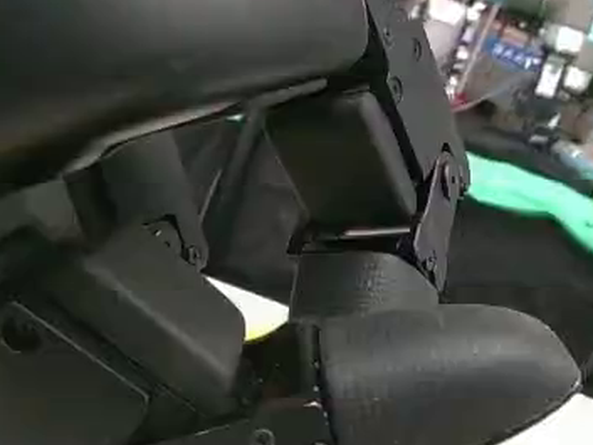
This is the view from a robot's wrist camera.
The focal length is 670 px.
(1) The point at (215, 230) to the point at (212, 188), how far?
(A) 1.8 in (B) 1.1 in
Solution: A
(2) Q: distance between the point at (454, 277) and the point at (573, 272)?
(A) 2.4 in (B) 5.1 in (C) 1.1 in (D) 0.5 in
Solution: B
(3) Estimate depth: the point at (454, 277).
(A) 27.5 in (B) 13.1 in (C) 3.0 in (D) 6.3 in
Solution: A
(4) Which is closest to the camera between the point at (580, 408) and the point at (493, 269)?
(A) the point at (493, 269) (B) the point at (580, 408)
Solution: B
